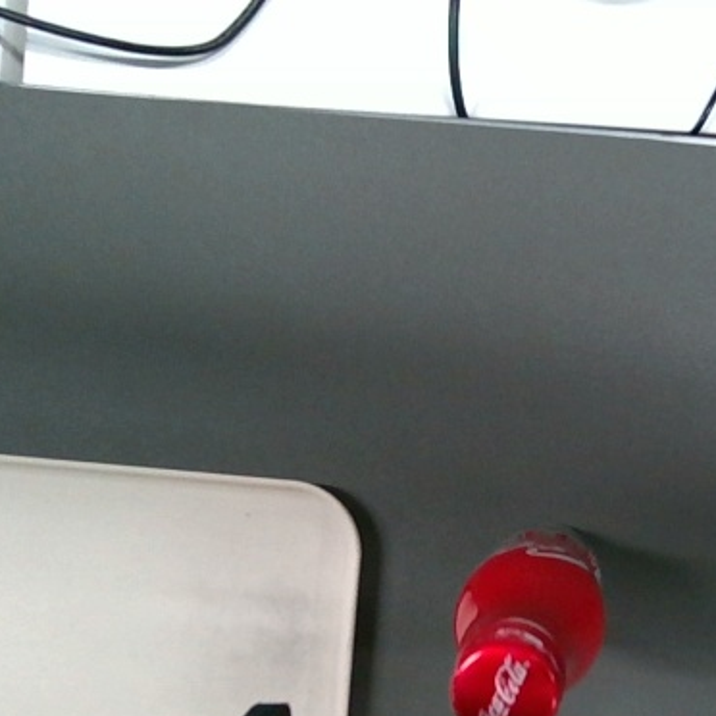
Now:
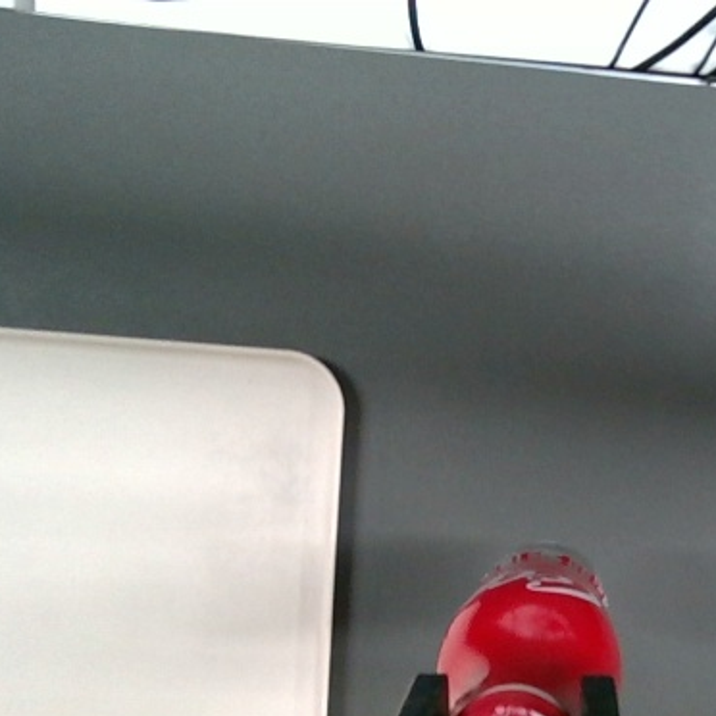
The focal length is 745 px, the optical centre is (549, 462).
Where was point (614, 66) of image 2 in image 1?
[699, 131]
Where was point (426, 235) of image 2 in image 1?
[466, 338]
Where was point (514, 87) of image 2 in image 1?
[576, 159]
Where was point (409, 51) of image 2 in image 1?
[449, 117]
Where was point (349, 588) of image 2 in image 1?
out of view
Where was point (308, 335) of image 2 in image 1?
[320, 462]
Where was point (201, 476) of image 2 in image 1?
[186, 631]
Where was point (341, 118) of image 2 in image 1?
[366, 199]
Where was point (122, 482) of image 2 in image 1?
[91, 636]
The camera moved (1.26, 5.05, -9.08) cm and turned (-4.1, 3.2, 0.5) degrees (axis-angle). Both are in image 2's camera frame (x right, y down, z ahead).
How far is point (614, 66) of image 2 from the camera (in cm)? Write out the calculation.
Match in image 1: (699, 131)
Lens distortion: small
With the camera's turn undone = (699, 131) rotated by (4.1, -3.2, -0.5) degrees = (657, 67)
Disparity in x = 657 - 614 = 43 px
Pixels from centre = 657 - 549 = 108 px
Depth = (focal length * move right - pixels from centre * move ahead) / disparity = (745 * 1.26 - 108 * (-9.08)) / 43 = (938.7 - (-980.64)) / 43 = 1919.34 / 43 = 44.6 cm
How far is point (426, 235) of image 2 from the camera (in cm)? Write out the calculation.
Match in image 1: (466, 338)
Lens distortion: small
With the camera's turn undone = (466, 338) rotated by (4.1, -3.2, -0.5) degrees = (421, 282)
Disparity in y = 282 - 235 = 47 px
Pixels from centre = 282 - 462 = -180 px
Depth = (focal length * move down - pixels from centre * move ahead) / disparity = (745 * 5.05 - (-180) * (-9.08)) / 47 = (3762.25 - 1634.4) / 47 = 2127.85 / 47 = 45.3 cm
